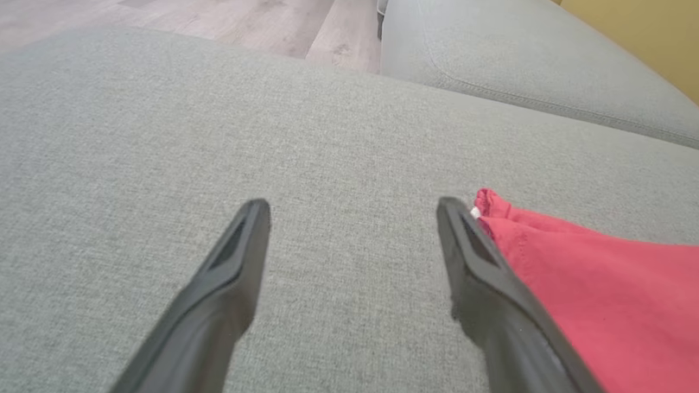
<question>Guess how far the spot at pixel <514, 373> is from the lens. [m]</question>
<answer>0.068</answer>
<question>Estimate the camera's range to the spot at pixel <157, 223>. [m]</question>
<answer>0.223</answer>
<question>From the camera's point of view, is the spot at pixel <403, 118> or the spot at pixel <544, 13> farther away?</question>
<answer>spot at pixel <544, 13></answer>
